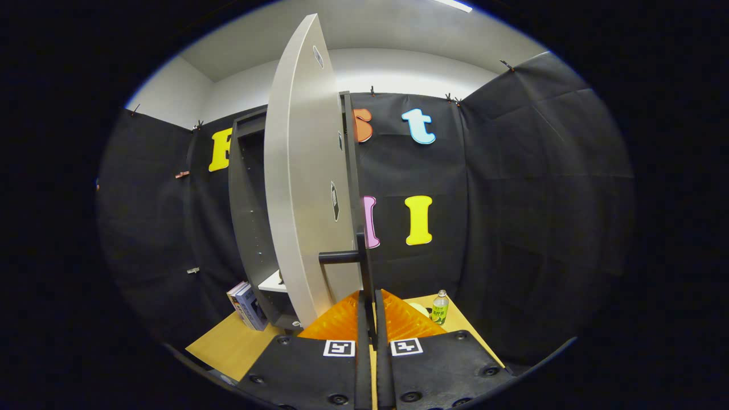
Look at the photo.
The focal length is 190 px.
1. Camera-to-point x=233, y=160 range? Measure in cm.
About 43.9 cm
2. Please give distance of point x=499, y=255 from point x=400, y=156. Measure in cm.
About 91.6 cm
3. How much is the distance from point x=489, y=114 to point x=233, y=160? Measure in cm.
About 124.6 cm
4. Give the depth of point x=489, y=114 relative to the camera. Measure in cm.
About 76.5 cm
